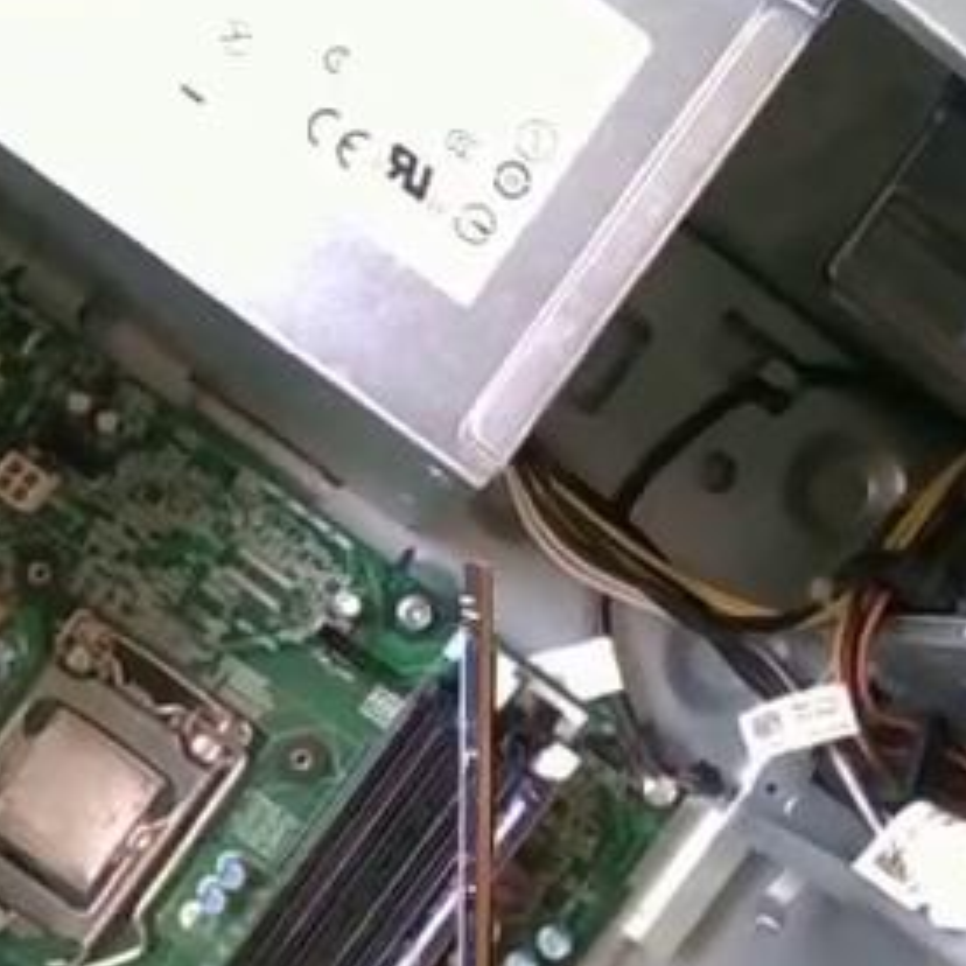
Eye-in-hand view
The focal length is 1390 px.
What gripper opening do I need for the CPU socket located at (103,775)?
[a] 1.0 in
[b] 1.9 in
=> b
